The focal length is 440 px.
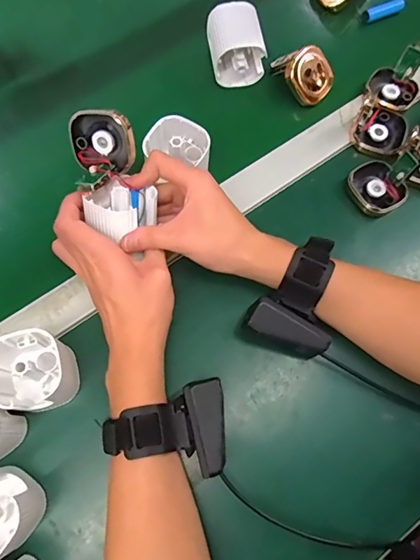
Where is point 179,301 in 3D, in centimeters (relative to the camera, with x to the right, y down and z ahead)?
(-2.9, 2.0, 41.5)

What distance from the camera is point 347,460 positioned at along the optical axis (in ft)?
1.233

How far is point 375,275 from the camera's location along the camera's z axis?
374 mm

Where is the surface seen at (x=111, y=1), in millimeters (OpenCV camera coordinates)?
(-120, -338, 536)

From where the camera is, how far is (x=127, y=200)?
36.1 centimetres

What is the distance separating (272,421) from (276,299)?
0.341 feet

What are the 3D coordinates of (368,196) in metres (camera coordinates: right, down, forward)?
(0.159, -0.084, 0.448)

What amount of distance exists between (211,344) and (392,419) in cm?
16.8

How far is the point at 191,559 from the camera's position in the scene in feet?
0.984

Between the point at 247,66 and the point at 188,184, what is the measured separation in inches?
7.56

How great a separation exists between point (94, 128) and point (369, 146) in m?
0.281

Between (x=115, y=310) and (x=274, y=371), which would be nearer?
(x=115, y=310)

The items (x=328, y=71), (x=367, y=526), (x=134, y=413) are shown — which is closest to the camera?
(x=134, y=413)

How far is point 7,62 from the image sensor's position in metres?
0.495

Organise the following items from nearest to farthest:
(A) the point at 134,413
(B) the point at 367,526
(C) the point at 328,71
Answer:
(A) the point at 134,413 → (B) the point at 367,526 → (C) the point at 328,71

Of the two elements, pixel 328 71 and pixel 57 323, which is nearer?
pixel 57 323

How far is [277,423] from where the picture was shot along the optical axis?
1.244ft

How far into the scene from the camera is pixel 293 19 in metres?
0.534

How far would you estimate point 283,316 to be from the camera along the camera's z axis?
1.200ft

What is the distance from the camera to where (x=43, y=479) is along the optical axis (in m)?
0.356

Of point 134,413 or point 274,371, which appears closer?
point 134,413

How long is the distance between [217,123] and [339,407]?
1.166 feet

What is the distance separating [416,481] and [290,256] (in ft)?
0.703
